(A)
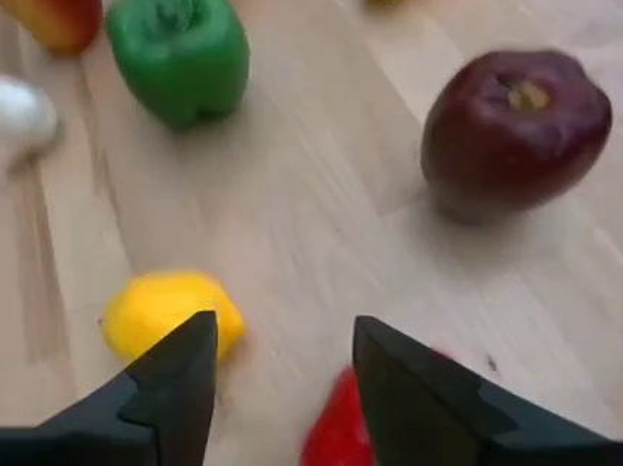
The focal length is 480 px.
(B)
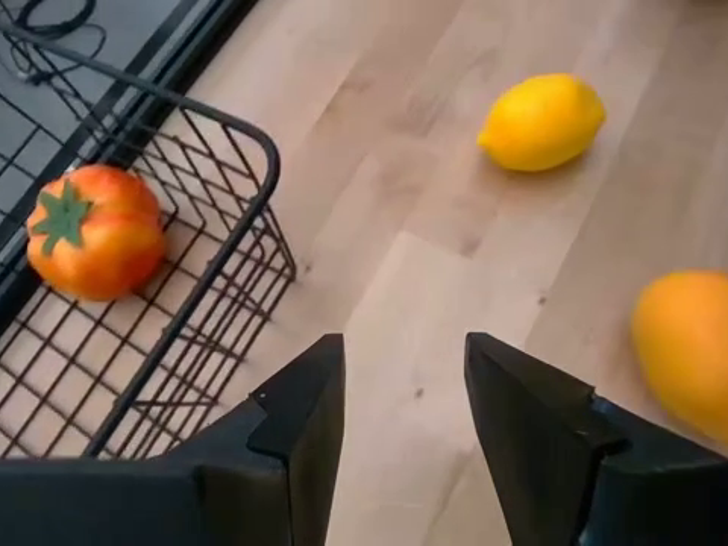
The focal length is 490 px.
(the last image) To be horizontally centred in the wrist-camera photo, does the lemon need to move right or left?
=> Left.
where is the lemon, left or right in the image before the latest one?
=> Left.
